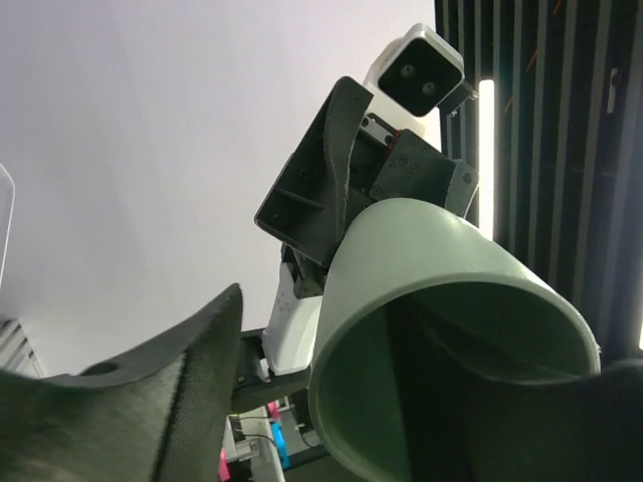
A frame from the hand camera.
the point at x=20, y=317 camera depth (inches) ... 28.4
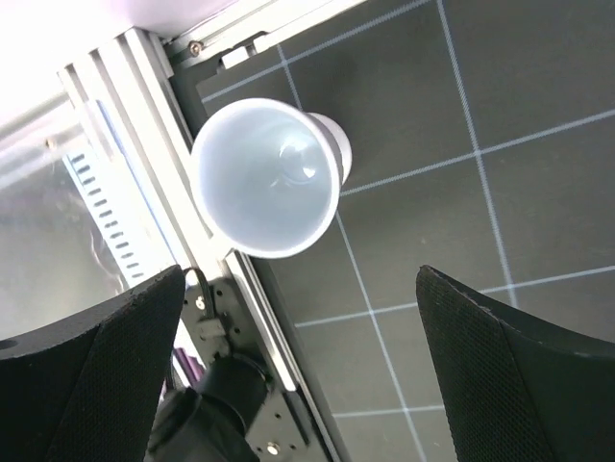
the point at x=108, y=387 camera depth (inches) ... 3.6
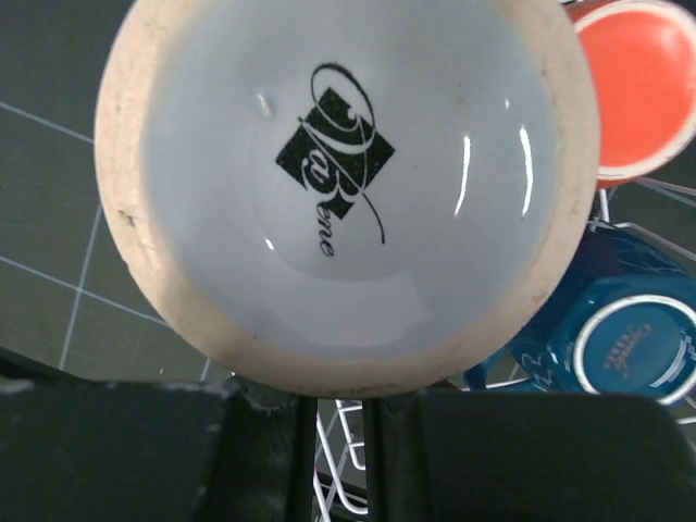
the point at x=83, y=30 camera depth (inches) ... 10.8
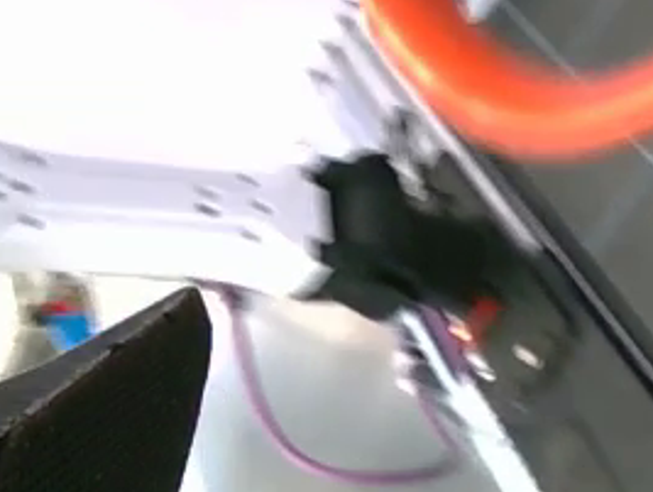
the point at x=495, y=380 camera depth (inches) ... 24.5
